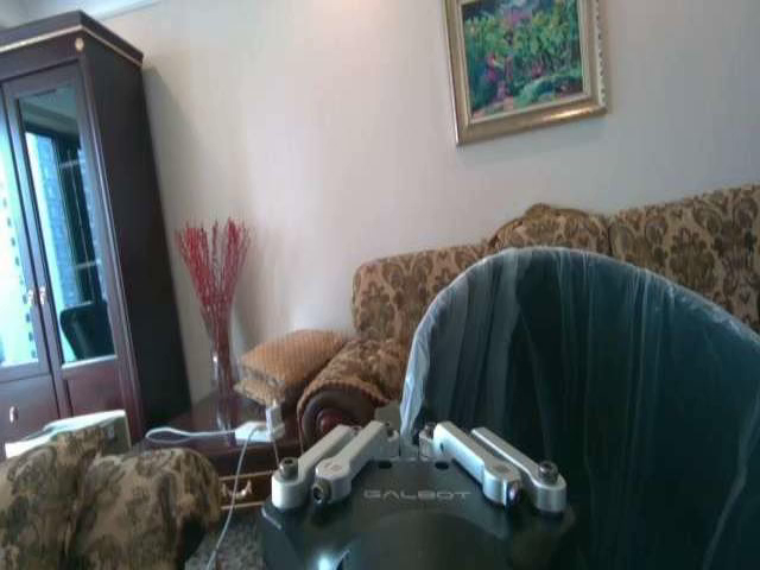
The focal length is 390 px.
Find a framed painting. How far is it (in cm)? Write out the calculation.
Pixel: (526, 56)
Edge pixels: (451, 72), (601, 57)
Apparent span = √((601 − 451)² + (72 − 57)²) = 151 px
Actual span ≈ 78.7 cm
Distance = focal length × actual span ÷ apparent span = 390 × 78.7 ÷ 151 = 203.3 cm
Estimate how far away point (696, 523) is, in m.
0.227
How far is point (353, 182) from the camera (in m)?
2.219
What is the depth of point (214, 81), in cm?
227.1
